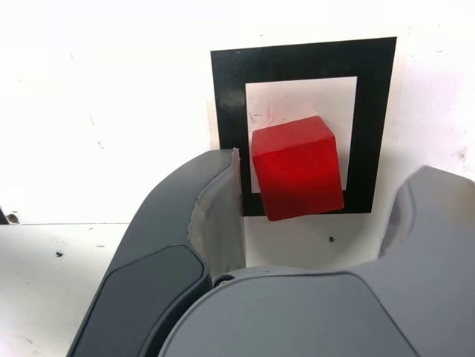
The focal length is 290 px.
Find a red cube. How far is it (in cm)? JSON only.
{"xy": [294, 152], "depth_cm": 13.7}
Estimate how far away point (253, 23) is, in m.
0.150
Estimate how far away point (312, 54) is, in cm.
15.4
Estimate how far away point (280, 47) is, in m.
0.154
